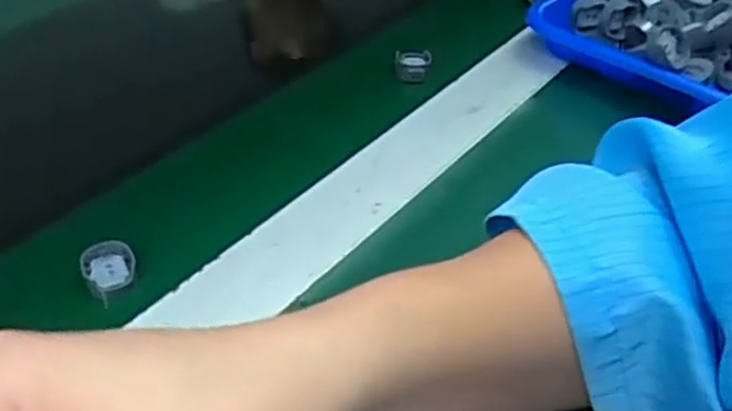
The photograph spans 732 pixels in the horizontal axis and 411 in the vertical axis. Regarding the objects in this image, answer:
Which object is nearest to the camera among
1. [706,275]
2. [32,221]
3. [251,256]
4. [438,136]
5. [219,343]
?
[219,343]

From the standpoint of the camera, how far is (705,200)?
0.804 ft

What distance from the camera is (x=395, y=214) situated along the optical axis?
41.0 cm

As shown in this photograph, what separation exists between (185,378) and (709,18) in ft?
1.43

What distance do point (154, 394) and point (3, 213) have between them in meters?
0.87

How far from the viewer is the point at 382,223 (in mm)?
404

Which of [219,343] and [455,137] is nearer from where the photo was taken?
[219,343]

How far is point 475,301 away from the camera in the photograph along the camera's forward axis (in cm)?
23.1

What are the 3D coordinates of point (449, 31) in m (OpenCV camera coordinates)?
(0.086, -0.180, 0.780)

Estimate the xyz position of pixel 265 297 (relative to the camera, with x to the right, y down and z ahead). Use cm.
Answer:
(-4.9, 4.5, 36.8)

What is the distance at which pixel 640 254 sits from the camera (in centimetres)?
25.2

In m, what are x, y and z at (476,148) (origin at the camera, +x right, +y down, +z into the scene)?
(0.067, -0.035, 0.460)

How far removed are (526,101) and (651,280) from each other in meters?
0.27

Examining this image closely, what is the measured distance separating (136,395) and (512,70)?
41.2cm

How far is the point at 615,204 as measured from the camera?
0.27 meters

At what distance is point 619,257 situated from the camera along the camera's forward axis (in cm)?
25.0

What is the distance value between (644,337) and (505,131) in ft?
0.79

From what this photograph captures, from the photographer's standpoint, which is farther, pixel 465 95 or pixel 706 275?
pixel 465 95

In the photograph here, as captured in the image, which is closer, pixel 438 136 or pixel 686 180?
pixel 686 180

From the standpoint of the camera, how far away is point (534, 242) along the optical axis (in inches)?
10.11

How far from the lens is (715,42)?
478 millimetres

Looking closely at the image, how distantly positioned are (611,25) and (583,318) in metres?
0.33

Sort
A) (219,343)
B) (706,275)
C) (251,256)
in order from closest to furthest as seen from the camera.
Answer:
1. (219,343)
2. (706,275)
3. (251,256)
